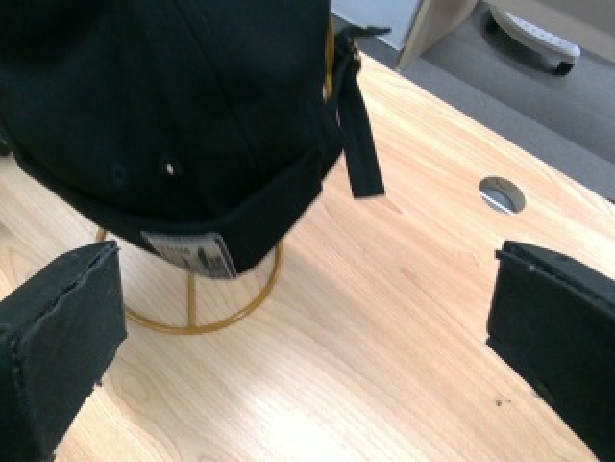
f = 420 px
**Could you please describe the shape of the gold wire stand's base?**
The base of the stand is a round ring.

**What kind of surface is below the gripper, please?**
A light wood-grain tabletop.

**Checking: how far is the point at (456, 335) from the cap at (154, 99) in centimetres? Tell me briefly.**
Around 30.7 cm, point to point.

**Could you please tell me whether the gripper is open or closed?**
It is open.

